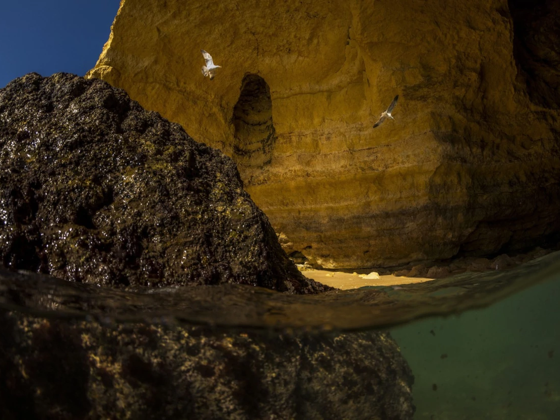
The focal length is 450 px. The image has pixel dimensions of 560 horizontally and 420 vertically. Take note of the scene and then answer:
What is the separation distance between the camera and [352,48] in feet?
25.7

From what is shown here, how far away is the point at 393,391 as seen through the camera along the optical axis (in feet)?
11.1

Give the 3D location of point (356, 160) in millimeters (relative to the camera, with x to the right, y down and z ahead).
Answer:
(1293, -844, 7654)

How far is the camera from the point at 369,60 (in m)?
7.51

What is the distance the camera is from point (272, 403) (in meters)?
2.88

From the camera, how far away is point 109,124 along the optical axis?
3.47 metres

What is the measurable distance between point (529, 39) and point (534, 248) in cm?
363

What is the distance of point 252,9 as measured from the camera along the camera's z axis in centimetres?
803

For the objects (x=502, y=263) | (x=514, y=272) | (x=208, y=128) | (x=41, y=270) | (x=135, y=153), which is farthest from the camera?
(x=208, y=128)

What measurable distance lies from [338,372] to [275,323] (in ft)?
1.87

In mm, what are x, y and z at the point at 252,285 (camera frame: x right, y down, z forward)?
(-176, 486, 2912)

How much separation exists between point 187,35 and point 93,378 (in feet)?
23.6

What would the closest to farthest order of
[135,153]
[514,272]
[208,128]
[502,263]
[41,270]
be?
[41,270]
[135,153]
[514,272]
[502,263]
[208,128]

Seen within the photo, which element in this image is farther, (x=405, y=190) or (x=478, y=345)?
(x=405, y=190)

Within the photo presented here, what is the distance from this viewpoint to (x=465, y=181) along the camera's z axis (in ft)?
22.9

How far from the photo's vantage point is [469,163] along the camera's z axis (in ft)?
23.2

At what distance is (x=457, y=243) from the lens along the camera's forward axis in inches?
283

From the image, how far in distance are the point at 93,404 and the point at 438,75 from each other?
262 inches

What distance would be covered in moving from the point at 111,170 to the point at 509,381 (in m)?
4.01

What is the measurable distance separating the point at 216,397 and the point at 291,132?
245 inches

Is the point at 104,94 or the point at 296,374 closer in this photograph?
the point at 296,374

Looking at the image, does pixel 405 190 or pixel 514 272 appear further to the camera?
pixel 405 190

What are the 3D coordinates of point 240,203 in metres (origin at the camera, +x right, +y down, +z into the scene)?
(-0.29, -0.04, 3.32)
